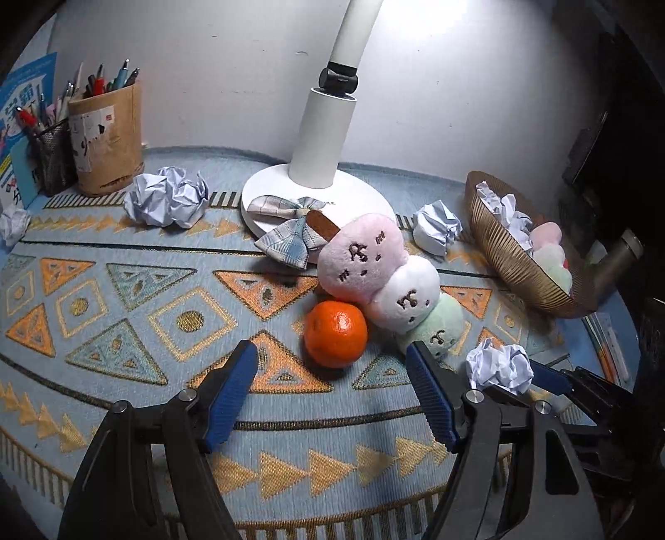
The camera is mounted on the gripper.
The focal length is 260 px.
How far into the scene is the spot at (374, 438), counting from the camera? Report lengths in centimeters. 12.9 centimeters.
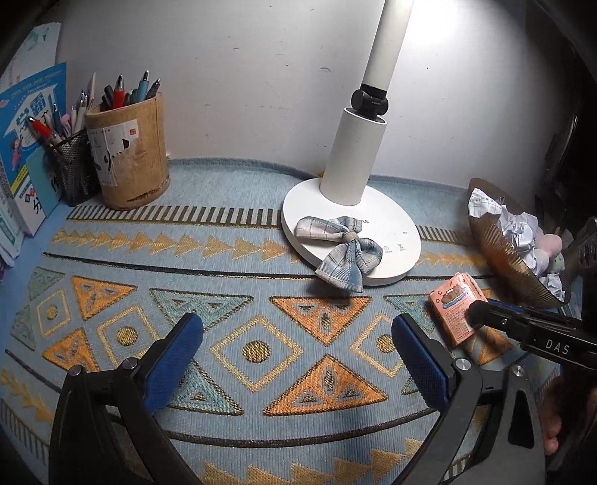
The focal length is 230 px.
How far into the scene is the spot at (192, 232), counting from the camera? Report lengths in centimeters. 20.6 centimeters.
